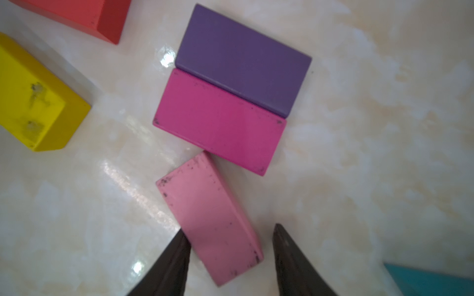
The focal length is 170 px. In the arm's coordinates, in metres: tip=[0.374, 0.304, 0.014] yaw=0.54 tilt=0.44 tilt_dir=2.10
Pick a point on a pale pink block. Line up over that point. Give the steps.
Pale pink block: at (207, 212)
Going straight down, the gripper lands at: (232, 236)
Gap right in the picture ≈ -0.013 m
Gap up in the picture ≈ 0.018 m
Picture right, in the arm's axes = (cos(yaw), sin(yaw)) = (cos(0.54), sin(0.54)) = (0.858, 0.514)
Picture up, in the arm's axes = (-sin(yaw), cos(yaw)) = (-0.514, 0.858)
Move = gap right × picture right + gap up × picture up = -0.013 × (0.858, 0.514) + 0.018 × (-0.514, 0.858) = (-0.020, 0.009) m
Target = tip + move = (0.374, 0.304) + (-0.020, 0.009) = (0.354, 0.313) m
Length of the move = √((-0.020)² + 0.009²) = 0.022 m
Lined up before the move (within 0.02 m)? 0.022 ≥ 0.02, so no
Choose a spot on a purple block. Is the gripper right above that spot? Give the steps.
Purple block: at (244, 59)
Going straight down, the gripper lands at: (232, 236)
Gap right in the picture ≈ 0.004 m
Gap up in the picture ≈ 0.088 m
Picture right, in the arm's axes = (cos(yaw), sin(yaw)) = (cos(0.54), sin(0.54)) = (0.858, 0.514)
Picture up, in the arm's axes = (-sin(yaw), cos(yaw)) = (-0.514, 0.858)
Move = gap right × picture right + gap up × picture up = 0.004 × (0.858, 0.514) + 0.088 × (-0.514, 0.858) = (-0.042, 0.078) m
Target = tip + move = (0.374, 0.304) + (-0.042, 0.078) = (0.332, 0.382) m
Length of the move = √((-0.042)² + 0.078²) = 0.089 m
Lined up (within 0.02 m)? 0.089 ≥ 0.02, so no
